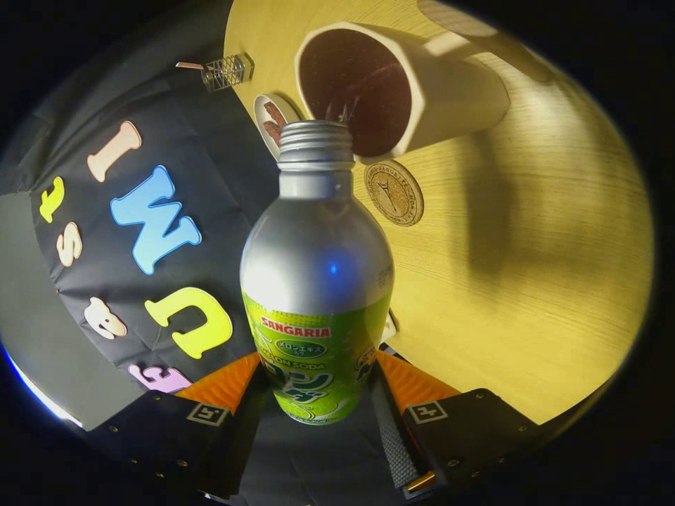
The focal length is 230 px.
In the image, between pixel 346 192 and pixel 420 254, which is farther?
pixel 420 254

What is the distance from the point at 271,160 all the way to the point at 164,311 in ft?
2.269

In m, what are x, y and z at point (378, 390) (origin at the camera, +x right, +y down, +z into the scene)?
(0.024, 0.083, 0.101)

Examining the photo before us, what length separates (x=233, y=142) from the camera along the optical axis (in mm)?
584

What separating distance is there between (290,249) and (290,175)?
3.2cm

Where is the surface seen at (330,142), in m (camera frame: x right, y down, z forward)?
(-0.002, -0.045, 0.074)

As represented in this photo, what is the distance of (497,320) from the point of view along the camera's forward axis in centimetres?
24.2

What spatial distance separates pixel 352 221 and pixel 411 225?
9.62 inches

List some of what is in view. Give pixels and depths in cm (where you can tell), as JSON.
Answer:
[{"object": "silver metal bottle", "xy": [315, 253], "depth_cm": 7.4}, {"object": "white cup", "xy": [460, 91]}, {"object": "small round white dish", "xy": [265, 116], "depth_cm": 39.2}, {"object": "wooden table", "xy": [550, 281]}, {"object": "black booth wall", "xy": [93, 232]}, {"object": "round cork coaster", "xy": [394, 192], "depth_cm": 28.9}]

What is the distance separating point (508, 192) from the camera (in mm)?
153

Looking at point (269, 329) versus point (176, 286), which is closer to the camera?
point (269, 329)

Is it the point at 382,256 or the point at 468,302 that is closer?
the point at 382,256

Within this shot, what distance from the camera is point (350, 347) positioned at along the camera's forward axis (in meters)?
0.088

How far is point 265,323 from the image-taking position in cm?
8.2

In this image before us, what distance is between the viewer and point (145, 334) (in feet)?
1.980

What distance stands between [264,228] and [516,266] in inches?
9.40

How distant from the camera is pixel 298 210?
0.079 m

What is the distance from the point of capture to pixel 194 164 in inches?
22.17
